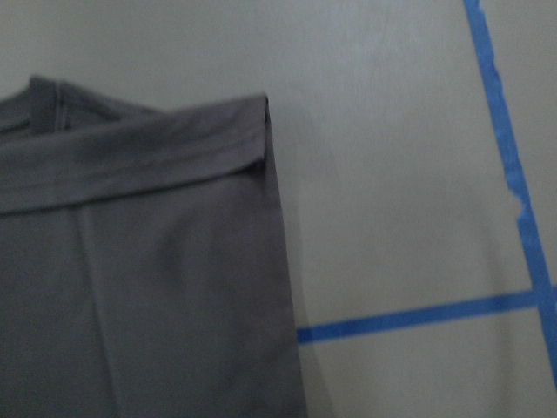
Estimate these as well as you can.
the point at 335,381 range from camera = 0.228 meters
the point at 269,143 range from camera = 0.242 meters
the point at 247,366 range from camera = 0.230 meters
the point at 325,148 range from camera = 0.239 meters
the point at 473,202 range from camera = 0.227 meters
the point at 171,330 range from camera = 0.236 meters
